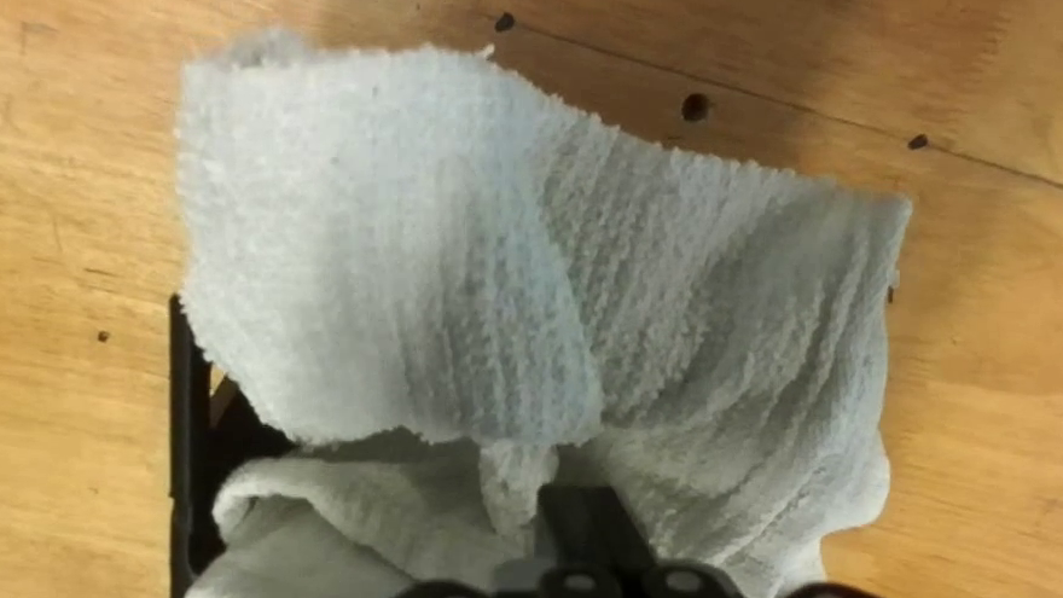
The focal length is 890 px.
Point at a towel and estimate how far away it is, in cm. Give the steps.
Location: (516, 301)
Edge pixels: (204, 352), (885, 344)
Size in pixels = sqrt((885 - 204)**2 + (352 - 344)**2) = 681 px
True size ~ 13.5 cm
Depth = focal length * true size / size in pixels = 890 * 13.5 / 681 = 17.6 cm
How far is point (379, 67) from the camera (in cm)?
14.9
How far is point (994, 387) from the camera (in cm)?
33.5
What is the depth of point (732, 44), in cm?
29.0
